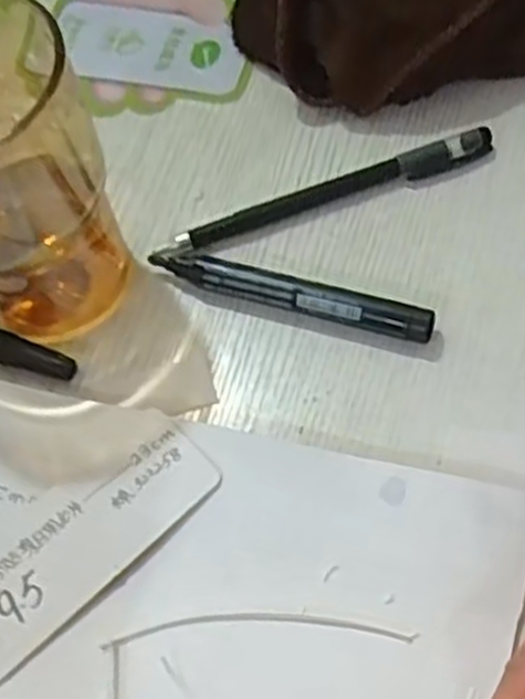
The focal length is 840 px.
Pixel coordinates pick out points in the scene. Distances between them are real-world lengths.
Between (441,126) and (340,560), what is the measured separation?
8.16 inches

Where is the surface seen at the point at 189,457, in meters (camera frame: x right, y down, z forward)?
(-0.026, 0.041, 0.312)

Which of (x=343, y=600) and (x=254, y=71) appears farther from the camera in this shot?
(x=254, y=71)

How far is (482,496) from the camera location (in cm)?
28.7

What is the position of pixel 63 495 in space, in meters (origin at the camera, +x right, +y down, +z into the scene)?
(-0.071, 0.054, 0.314)

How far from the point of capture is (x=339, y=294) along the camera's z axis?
1.096 ft

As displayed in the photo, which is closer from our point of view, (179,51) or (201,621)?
(201,621)

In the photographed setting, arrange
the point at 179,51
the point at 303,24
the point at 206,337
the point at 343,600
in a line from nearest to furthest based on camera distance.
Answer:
the point at 343,600, the point at 206,337, the point at 303,24, the point at 179,51

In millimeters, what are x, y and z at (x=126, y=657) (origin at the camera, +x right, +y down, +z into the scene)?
(-45, 104, 282)

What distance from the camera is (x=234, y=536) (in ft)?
0.975

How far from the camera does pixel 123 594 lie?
0.958ft

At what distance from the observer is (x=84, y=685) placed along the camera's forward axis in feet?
0.918

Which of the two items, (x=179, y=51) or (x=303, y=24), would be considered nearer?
(x=303, y=24)

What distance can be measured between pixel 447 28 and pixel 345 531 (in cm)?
22.2

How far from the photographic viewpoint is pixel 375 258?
35.7cm

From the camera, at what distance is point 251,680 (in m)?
0.271

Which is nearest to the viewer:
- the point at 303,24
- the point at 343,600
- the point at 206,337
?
the point at 343,600

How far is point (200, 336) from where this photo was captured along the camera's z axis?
13.80 inches

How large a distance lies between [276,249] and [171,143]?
0.265ft

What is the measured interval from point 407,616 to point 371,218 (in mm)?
176

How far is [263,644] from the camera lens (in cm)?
27.7

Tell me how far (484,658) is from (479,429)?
0.088 metres

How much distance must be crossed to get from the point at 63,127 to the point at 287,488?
148mm
